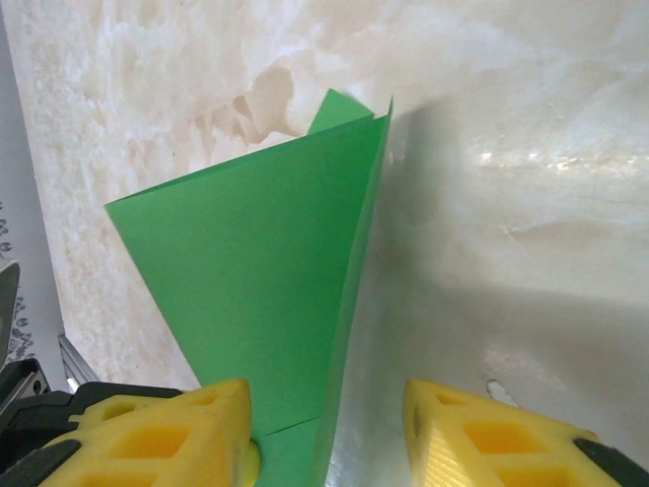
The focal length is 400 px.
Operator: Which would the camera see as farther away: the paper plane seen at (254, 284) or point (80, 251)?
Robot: Point (80, 251) is more distant.
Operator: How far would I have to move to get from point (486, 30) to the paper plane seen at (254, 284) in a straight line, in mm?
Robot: Estimated: 88mm.
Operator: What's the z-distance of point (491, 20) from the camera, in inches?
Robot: Roughly 3.6in.
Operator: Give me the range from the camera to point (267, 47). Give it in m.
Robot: Roughly 0.149m from the viewpoint.
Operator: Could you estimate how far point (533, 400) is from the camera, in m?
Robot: The camera is 0.102m from point (533, 400).
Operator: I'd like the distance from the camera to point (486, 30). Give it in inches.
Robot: Roughly 3.7in from the viewpoint.
